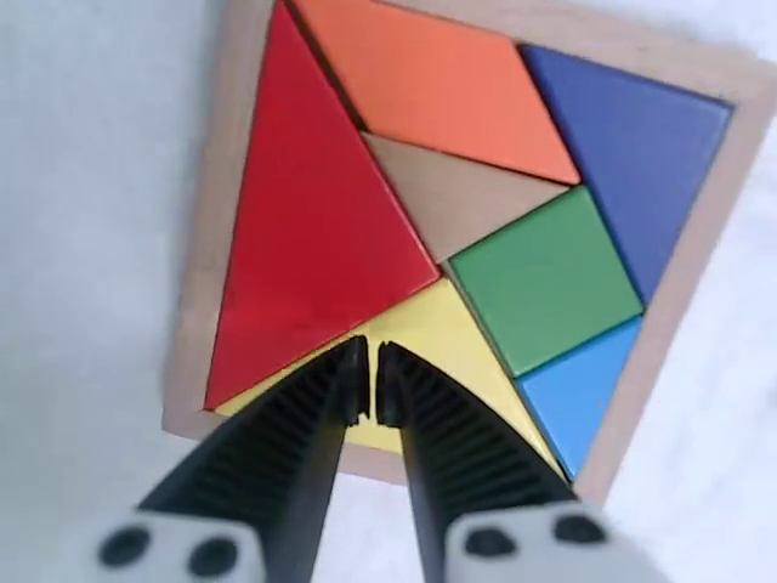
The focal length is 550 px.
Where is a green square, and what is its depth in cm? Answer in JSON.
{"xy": [546, 279], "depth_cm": 12.8}
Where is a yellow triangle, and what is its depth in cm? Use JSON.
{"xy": [443, 340], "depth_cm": 13.5}
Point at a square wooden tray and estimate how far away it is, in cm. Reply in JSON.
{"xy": [194, 320], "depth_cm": 13.4}
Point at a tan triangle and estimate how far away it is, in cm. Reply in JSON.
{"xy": [454, 194], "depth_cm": 12.4}
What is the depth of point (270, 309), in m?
0.13
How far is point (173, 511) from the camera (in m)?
0.08
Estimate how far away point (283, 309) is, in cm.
13.2
